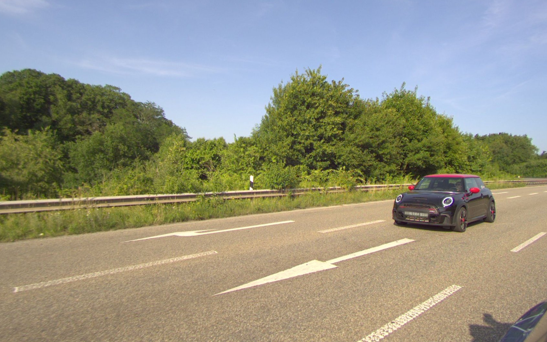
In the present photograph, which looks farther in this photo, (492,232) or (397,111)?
(397,111)

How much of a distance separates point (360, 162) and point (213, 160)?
9.53 metres

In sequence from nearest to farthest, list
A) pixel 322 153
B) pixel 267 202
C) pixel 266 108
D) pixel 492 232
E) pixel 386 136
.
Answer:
pixel 492 232
pixel 267 202
pixel 322 153
pixel 386 136
pixel 266 108

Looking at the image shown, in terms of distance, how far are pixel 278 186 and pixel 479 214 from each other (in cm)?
688

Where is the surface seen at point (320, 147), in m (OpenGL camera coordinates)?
(2.91, 1.40, -19.94)

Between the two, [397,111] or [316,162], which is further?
[397,111]

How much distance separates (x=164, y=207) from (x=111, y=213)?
1437mm

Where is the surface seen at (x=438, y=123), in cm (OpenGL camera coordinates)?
(1414, 389, -2787)

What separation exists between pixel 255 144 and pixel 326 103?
5.39 metres

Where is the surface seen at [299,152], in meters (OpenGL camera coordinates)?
(1.61, 1.13, -20.20)

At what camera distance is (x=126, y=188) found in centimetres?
1155

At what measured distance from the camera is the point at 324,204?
1385 centimetres

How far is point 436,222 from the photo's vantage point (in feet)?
26.8

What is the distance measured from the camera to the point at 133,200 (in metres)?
9.37

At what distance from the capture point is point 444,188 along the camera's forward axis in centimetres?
902

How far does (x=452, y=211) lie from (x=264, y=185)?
24.4 ft

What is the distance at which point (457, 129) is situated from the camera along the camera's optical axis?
33709 mm

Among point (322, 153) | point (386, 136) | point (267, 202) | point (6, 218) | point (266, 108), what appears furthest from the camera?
point (266, 108)

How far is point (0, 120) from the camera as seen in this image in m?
73.4

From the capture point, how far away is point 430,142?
80.2 ft

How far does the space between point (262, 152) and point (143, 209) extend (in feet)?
31.7

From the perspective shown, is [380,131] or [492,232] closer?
[492,232]

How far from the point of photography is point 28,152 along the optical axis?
3797 cm
